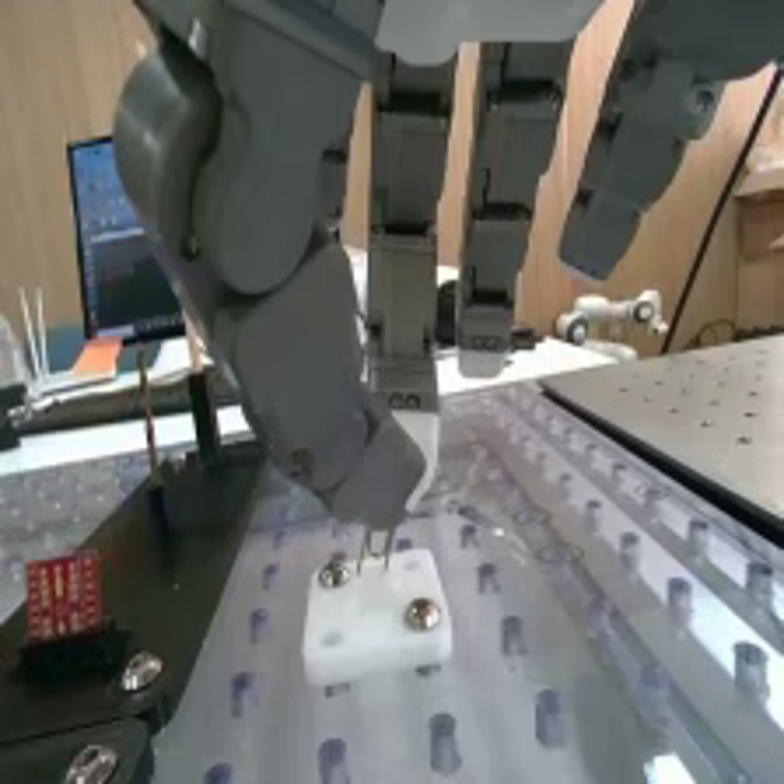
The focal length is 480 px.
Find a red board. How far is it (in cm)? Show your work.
Pixel: (64, 596)
Endpoints: (29, 598), (99, 598)
Size in the image = 99 - 29 = 70 px
Actual size ≈ 1.9 cm
Depth = focal length · actual size / size in the image = 480 · 1.9 / 70 = 13.0 cm
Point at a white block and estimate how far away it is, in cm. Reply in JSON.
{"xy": [376, 635], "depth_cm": 12.7}
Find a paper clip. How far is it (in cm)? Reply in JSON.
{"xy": [376, 547], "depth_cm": 16.8}
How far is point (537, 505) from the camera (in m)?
0.192
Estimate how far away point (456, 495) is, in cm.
21.1
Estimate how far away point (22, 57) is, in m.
2.394
